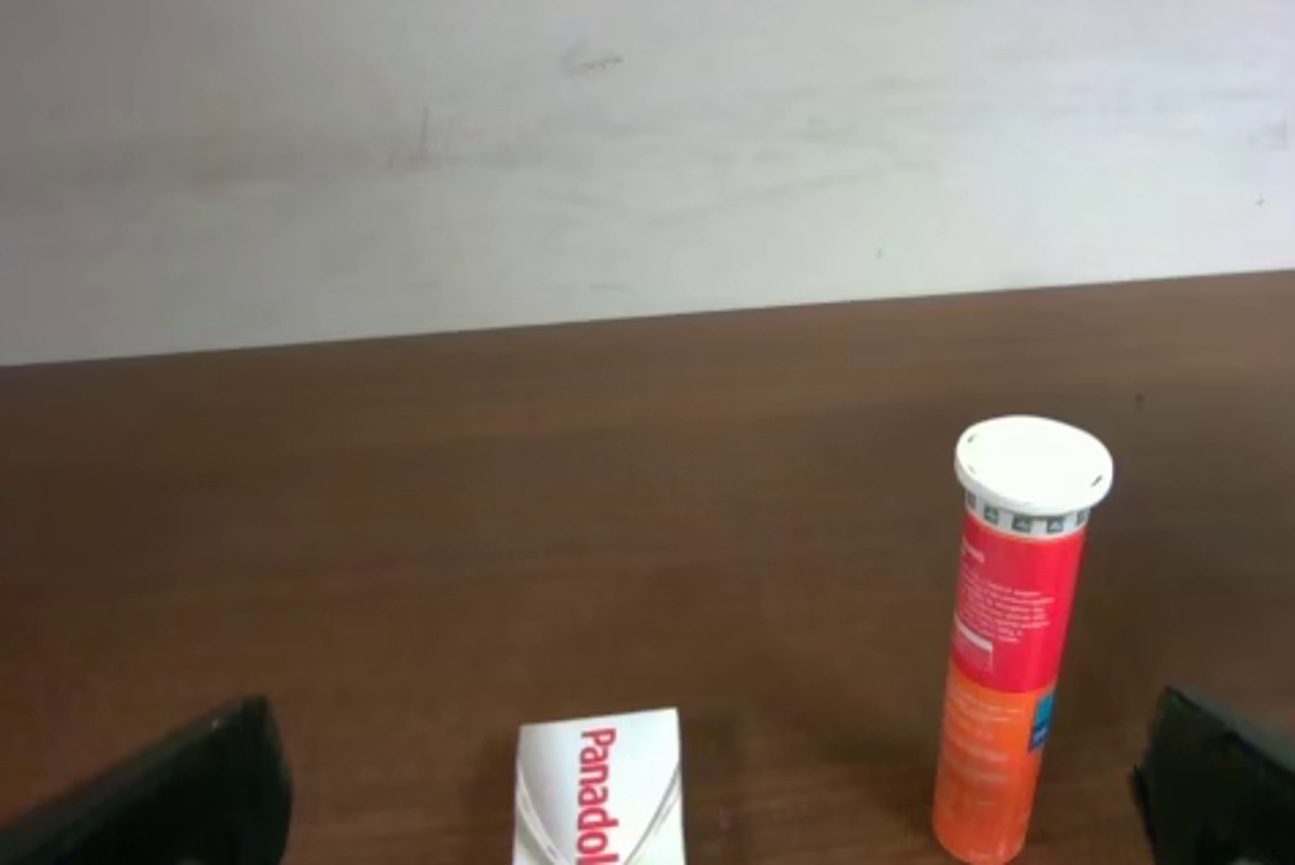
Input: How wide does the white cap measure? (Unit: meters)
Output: ~0.035 m
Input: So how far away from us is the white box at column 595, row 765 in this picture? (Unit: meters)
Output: ~0.262 m
